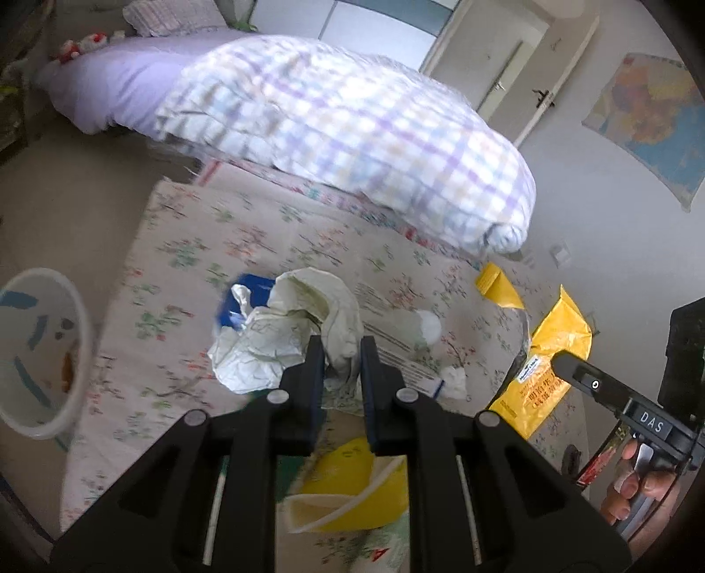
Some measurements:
Can you tell how far the point at (335,330) is from the camera (cm)? Just the number.
=> 11.6
The point at (339,356) — depth (cm)? Just the number.
=> 10.9
Find the distance between the point at (179,109) and the camera. Answer in cm. Just the number.
=> 33.3
Could you estimate how far the point at (501,153) is from the camera (cm)? Just the number.
=> 34.8
